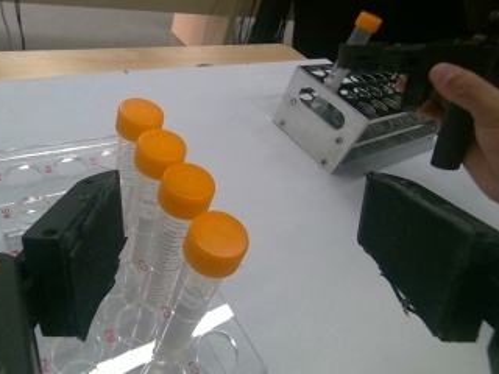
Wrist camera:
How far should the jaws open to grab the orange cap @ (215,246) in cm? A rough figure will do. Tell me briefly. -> Maybe 2 cm.
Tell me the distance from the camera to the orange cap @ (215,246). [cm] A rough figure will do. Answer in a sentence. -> That's 11 cm.
